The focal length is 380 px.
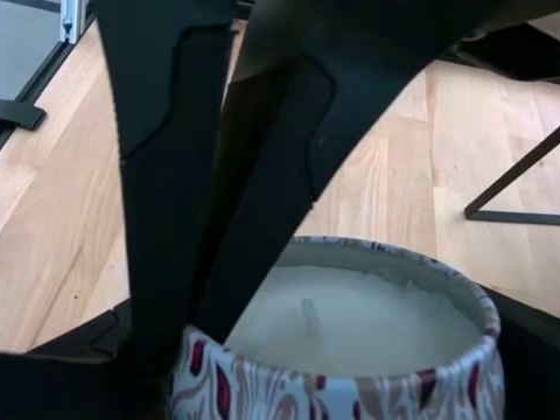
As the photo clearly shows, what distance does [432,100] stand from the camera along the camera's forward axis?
45.9 cm

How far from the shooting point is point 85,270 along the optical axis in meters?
0.299

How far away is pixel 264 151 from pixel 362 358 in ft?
0.150

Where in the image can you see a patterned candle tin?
(349,379)

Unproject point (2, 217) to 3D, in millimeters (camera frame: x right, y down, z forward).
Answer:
(-237, 7, 312)

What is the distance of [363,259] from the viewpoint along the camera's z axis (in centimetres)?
9.0

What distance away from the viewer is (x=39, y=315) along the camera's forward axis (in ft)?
0.907

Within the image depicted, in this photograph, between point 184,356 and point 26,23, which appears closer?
point 184,356

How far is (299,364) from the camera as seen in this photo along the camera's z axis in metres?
0.071

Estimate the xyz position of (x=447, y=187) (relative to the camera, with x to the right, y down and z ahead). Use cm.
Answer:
(17.2, -2.3, 39.2)

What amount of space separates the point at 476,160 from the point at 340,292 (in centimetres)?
39.3

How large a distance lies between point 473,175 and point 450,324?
1.223 feet

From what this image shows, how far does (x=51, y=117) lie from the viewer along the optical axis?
374 mm

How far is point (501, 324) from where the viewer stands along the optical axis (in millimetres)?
69

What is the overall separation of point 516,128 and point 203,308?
50.2 cm

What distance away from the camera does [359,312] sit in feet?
0.269

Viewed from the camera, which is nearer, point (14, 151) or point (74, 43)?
point (14, 151)

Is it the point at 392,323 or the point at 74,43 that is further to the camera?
the point at 74,43
